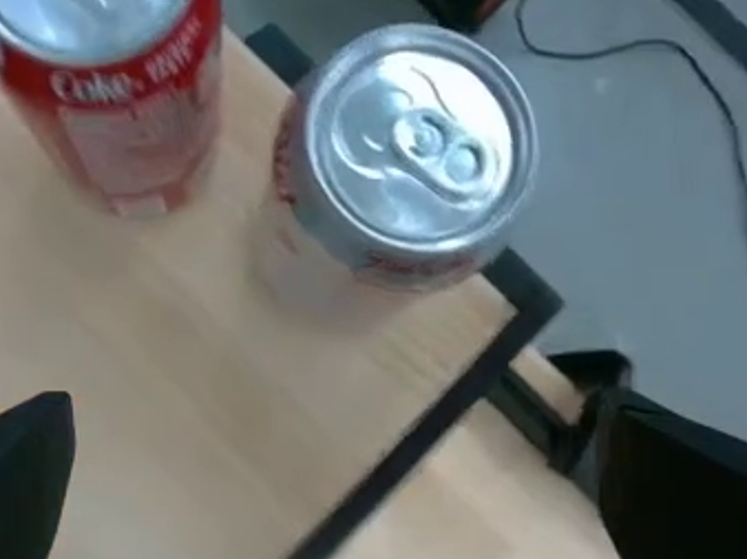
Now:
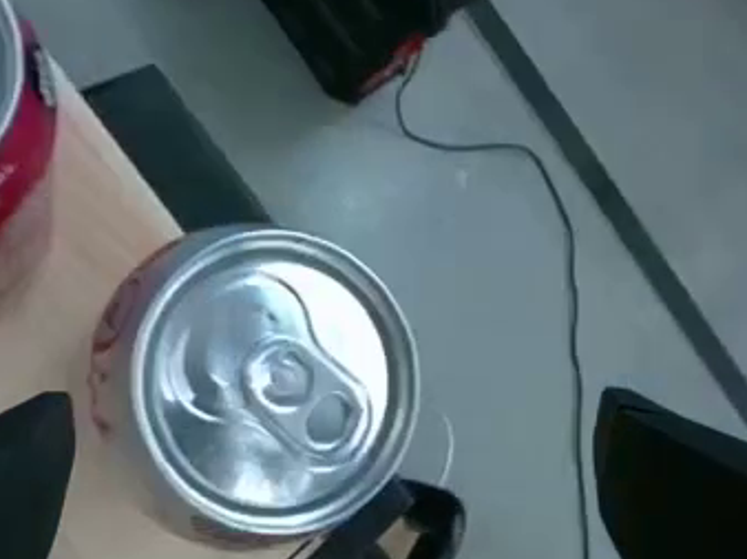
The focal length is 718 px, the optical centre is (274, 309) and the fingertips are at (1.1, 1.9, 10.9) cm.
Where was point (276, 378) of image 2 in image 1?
[418, 138]
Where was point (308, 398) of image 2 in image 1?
[444, 150]
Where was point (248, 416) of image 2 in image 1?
[401, 170]
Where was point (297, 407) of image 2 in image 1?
[437, 157]
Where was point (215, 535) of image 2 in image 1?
[387, 267]
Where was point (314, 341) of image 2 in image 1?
[445, 109]
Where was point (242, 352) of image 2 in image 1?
[389, 122]
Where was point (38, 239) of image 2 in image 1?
[215, 109]
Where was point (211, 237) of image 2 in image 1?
[354, 46]
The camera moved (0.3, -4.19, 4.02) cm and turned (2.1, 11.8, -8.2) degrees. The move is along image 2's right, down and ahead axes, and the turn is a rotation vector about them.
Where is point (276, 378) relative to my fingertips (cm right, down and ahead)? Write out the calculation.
Same point in image 1: (418, 138)
Lens distortion: small
Without the rotation = (418, 138) rotated by (-2.1, -11.8, 8.2) degrees = (288, 180)
Disparity in y = 180 − 378 = -198 px
Pixels from centre = 180 − 309 = -129 px
Depth = (focal length × move down − pixels from centre × move ahead) / disparity = (718 × (-4.19) − (-129) × 4.02) / (-198) = (-3008.42 − (-518.58)) / (-198) = -2489.84 / (-198) = 12.6 cm
Right of the camera = (x − centre x) × depth / focal length = (276 − 274) × 12.6 / 718 = 0.0 cm
Down from the camera = (y − centre y) × depth / focal length = (378 − 309) × 12.6 / 718 = 1.2 cm
From the fingertips = (right, down, depth) − fingertips = (0.0, 1.2, 12.6) − (1.1, 1.9, 10.9) = (-1.1, -0.7, 1.7) cm
If I closed now, would that point be between the fingertips? no
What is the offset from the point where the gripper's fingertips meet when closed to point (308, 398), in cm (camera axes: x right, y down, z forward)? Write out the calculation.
Same point in image 1: (444, 150)
Lens distortion: small
Without the rotation = (444, 150) rotated by (-2.1, -11.8, 8.2) degrees = (311, 196)
Disparity in y = 196 − 398 = -202 px
Pixels from centre = 196 − 309 = -113 px
Depth = (focal length × move down − pixels from centre × move ahead) / disparity = (718 × (-4.19) − (-113) × 4.02) / (-202) = (-3008.42 − (-454.26)) / (-202) = -2554.16 / (-202) = 12.6 cm
Right of the camera = (x − centre x) × depth / focal length = (308 − 274) × 12.6 / 718 = 0.6 cm
Down from the camera = (y − centre y) × depth / focal length = (398 − 309) × 12.6 / 718 = 1.6 cm
From the fingertips = (right, down, depth) − fingertips = (0.6, 1.6, 12.6) − (1.1, 1.9, 10.9) = (-0.5, -0.3, 1.7) cm
If I closed now, would that point be between the fingertips? no
